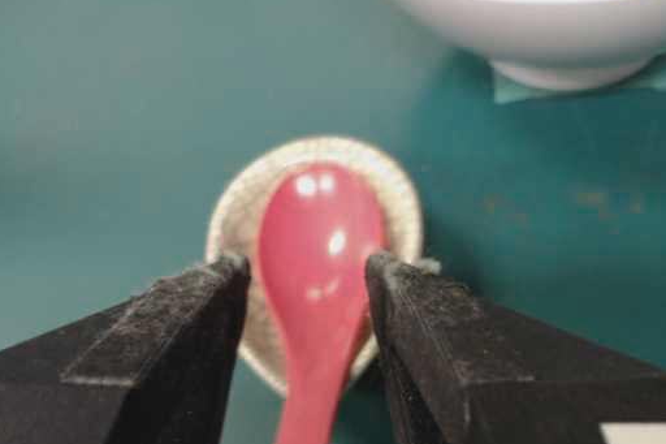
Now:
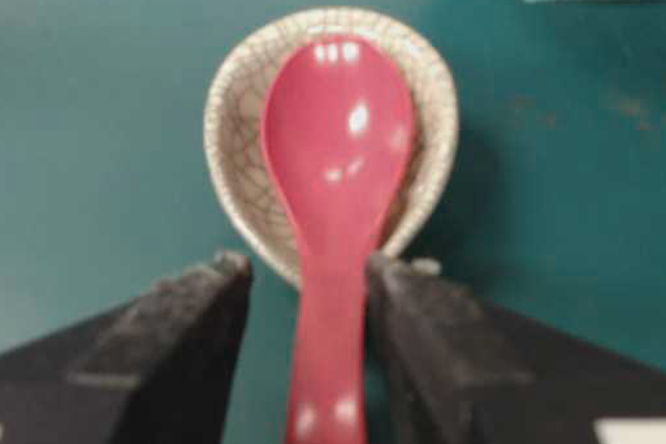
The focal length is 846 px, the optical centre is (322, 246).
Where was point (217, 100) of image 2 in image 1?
[216, 232]
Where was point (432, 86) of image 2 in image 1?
[399, 203]
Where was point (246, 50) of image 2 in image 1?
[240, 184]
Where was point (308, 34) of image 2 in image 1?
[293, 164]
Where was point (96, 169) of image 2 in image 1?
[126, 294]
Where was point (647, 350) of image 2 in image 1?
hidden
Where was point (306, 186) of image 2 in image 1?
[293, 303]
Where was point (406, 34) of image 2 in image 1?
[376, 157]
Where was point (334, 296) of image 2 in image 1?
[308, 405]
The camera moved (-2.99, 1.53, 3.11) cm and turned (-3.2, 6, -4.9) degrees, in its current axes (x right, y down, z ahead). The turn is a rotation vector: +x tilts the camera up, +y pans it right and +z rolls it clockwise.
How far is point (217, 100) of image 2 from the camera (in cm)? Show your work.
Match in image 1: (216, 232)
Lens distortion: small
With the camera's turn undone = (216, 232) rotated by (3.2, -6, 4.9) degrees = (128, 171)
Shift in x = 128 - 217 = -89 px
Pixels from centre = 128 - 322 = -194 px
Depth = (focal length * move right - pixels from centre * move ahead) / shift = (846 * (-2.99) - (-194) * 3.11) / (-89) = (-2529.54 - (-603.34)) / (-89) = -1926.2 / (-89) = 21.6 cm
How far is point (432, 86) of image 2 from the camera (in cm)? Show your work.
Match in image 1: (399, 203)
Lens distortion: small
With the camera's turn undone = (399, 203) rotated by (3.2, -6, 4.9) degrees = (316, 159)
Shift in x = 316 - 432 = -116 px
Pixels from centre = 316 - 322 = -6 px
Depth = (focal length * move right - pixels from centre * move ahead) / shift = (846 * (-2.99) - (-6) * 3.11) / (-116) = (-2529.54 - (-18.66)) / (-116) = -2510.88 / (-116) = 21.6 cm
